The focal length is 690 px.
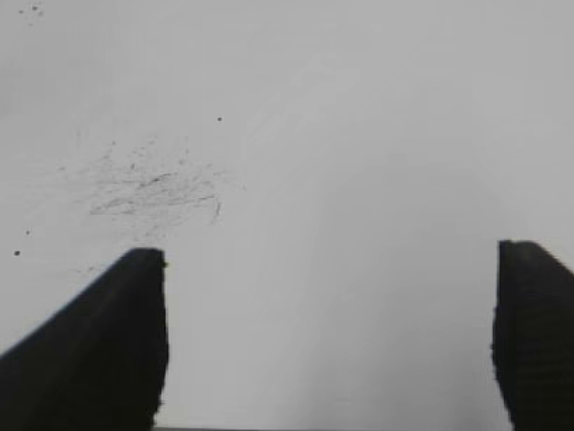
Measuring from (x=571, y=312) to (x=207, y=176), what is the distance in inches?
13.74

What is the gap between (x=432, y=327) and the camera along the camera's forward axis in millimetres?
369

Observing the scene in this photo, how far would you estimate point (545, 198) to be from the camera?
15.89 inches

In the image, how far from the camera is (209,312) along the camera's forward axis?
0.382 meters

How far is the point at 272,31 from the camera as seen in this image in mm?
487

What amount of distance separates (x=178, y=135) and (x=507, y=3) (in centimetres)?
25.8

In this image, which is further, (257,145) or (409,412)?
(257,145)

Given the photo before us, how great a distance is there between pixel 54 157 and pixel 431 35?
0.870 feet

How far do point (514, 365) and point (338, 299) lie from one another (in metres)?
0.272

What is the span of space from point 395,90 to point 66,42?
23.2cm

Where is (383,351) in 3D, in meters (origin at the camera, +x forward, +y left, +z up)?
(0.365, -0.051, -0.071)

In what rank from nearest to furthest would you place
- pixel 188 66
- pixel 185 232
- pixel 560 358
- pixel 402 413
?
pixel 560 358 < pixel 402 413 < pixel 185 232 < pixel 188 66

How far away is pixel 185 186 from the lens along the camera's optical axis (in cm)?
42.4

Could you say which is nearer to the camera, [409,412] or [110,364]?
[110,364]

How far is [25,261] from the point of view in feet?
1.326

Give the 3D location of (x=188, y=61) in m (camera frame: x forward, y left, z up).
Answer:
(0.476, 0.068, 0.107)

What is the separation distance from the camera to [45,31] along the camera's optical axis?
49.6 cm

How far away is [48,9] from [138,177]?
17.1 centimetres

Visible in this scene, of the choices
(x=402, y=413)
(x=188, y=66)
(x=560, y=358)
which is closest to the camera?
(x=560, y=358)

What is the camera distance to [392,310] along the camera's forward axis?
1.232ft

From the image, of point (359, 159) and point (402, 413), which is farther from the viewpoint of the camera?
point (359, 159)

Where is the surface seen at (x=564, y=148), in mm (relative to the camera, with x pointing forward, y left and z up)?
(421, -175, 42)

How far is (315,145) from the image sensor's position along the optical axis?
43.4 centimetres
